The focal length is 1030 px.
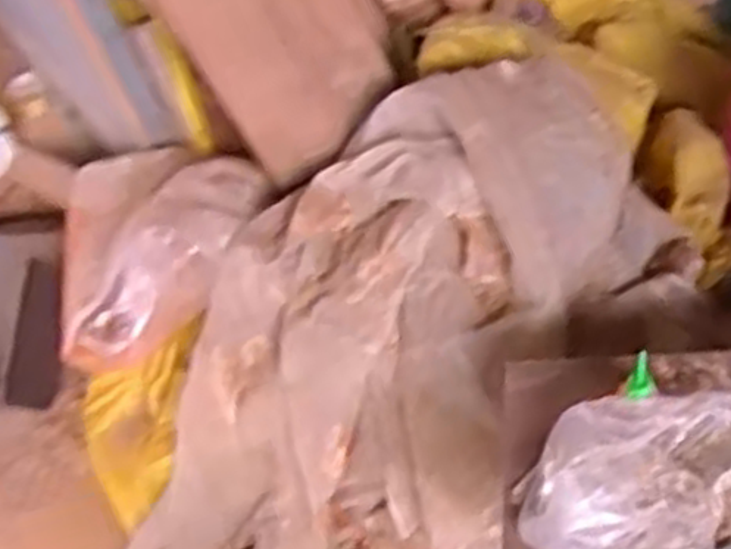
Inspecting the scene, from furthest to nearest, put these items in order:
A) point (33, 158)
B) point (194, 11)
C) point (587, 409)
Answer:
point (33, 158) → point (194, 11) → point (587, 409)

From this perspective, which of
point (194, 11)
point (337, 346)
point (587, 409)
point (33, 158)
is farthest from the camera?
point (33, 158)

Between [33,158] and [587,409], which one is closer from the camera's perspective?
[587,409]

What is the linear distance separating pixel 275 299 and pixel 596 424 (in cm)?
54.7

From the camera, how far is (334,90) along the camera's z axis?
5.113 ft

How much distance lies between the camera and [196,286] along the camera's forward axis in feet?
4.835

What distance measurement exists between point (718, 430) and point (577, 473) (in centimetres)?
15.7

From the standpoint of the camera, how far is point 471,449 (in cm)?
128.9

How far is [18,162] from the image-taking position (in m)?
2.011

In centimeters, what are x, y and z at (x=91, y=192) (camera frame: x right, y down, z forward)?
(-40.8, -12.6, 166.9)

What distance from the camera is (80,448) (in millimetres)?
1684

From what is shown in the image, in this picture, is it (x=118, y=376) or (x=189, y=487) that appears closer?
(x=189, y=487)

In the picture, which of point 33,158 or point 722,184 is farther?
point 33,158

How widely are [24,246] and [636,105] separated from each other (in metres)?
1.024

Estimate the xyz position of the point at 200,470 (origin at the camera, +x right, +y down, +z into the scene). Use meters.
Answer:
(-0.213, 0.261, 1.429)

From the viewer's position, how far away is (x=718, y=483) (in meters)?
0.960

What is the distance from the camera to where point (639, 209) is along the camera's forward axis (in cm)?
140.1

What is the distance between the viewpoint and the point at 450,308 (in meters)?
1.289

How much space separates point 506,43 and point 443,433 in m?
0.629

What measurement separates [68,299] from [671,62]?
1.195 meters

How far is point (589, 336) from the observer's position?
4.292 ft

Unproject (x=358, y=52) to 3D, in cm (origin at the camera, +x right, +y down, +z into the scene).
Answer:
(-0.7, -33.8, 159.2)

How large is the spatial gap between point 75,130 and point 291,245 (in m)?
0.778
